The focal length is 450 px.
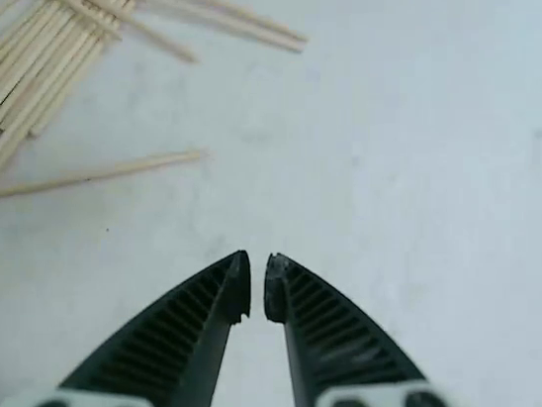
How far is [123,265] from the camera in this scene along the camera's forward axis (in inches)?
10.49

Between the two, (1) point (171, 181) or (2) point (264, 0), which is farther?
(2) point (264, 0)

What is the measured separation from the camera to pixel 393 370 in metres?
0.084

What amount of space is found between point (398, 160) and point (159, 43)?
0.642 ft

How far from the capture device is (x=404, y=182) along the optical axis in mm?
337

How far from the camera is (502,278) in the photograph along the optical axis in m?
0.332

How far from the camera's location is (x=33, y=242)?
258mm

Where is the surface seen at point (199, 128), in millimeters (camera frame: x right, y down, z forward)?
(-49, -52, 307)

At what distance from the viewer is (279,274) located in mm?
117

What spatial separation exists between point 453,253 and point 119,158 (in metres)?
0.241

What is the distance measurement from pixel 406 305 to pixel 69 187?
0.231 meters

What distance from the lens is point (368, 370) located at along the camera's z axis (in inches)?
3.33

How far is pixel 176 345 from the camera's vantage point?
9.5 centimetres

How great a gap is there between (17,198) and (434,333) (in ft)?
0.912

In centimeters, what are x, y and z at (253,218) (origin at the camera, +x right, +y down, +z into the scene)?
(-1.1, 1.0, 29.6)

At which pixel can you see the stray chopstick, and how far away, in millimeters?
[80, 179], 276 millimeters
